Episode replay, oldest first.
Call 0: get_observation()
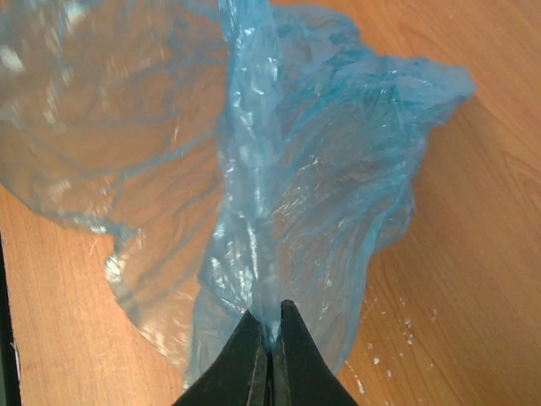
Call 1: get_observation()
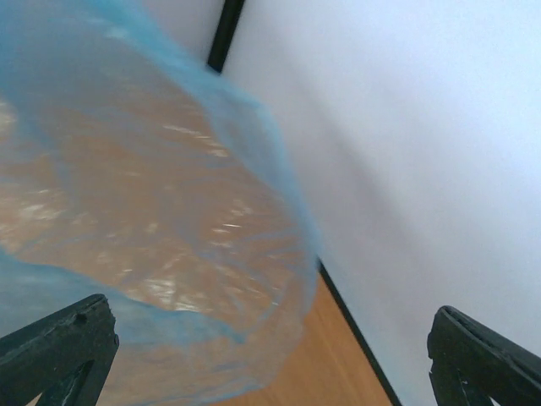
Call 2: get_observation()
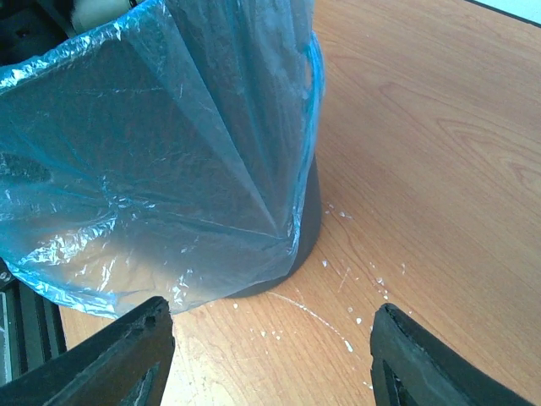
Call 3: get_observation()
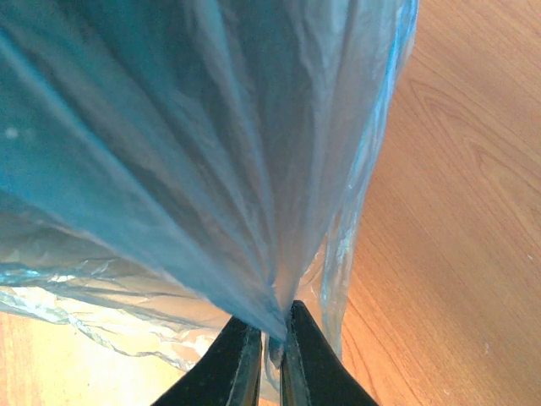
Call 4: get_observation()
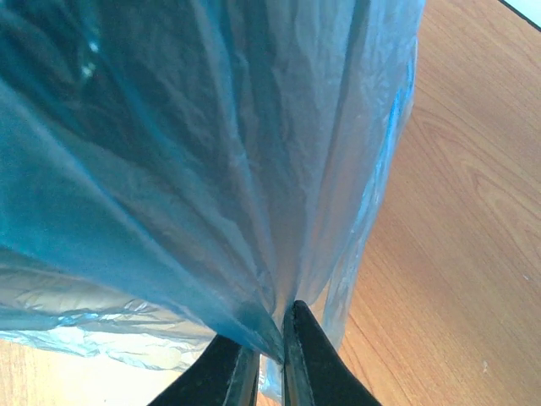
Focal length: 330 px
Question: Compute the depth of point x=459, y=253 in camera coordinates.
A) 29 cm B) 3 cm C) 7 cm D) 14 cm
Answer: A

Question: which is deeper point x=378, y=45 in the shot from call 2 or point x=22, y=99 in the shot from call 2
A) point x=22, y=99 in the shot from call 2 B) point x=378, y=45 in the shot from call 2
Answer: B

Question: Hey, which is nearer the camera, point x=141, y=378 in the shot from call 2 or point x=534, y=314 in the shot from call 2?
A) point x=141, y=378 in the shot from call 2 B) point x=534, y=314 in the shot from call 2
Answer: A

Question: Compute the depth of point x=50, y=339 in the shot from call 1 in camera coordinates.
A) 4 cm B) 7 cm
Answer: B

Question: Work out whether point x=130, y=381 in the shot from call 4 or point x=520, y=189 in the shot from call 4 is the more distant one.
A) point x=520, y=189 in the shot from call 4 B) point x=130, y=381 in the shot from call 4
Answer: A

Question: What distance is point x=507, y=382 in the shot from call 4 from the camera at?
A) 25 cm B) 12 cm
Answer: A

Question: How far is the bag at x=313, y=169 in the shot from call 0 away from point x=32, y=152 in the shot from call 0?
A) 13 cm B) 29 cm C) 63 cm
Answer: B

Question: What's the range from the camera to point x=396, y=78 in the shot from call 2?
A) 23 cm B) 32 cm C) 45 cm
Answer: C

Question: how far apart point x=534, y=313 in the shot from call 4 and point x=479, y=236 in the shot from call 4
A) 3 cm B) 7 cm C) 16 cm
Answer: B

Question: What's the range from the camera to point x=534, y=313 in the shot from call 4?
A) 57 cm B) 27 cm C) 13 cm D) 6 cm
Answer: B

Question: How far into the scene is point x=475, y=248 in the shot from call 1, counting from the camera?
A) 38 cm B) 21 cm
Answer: A

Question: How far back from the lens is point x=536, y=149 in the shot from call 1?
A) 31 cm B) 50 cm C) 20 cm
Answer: A

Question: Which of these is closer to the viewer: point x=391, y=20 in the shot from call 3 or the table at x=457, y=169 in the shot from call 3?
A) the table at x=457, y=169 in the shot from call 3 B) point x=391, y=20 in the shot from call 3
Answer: A

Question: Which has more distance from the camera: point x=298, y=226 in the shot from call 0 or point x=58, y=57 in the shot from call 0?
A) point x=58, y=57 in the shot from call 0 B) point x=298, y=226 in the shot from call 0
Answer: A

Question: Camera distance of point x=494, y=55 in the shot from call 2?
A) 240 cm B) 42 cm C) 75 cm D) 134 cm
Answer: B

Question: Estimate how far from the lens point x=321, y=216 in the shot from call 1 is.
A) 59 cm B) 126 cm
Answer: A

